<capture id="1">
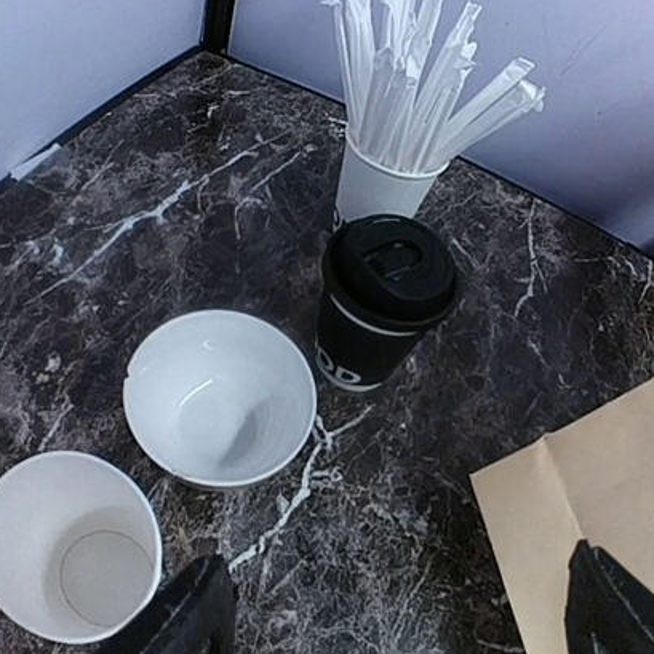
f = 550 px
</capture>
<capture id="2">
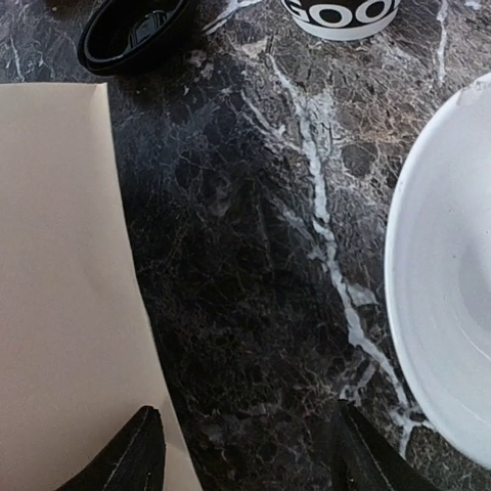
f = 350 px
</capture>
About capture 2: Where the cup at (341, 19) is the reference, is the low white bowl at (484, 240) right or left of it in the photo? Right.
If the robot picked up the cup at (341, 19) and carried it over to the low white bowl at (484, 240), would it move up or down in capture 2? Down.
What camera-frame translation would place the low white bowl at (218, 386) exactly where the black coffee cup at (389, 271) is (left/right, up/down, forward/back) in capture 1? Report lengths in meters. Right by 0.11 meters; up by 0.08 meters; back by 0.02 meters.
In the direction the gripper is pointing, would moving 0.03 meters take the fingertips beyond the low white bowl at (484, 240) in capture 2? No.
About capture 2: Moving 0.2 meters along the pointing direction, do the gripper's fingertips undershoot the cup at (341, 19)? No.
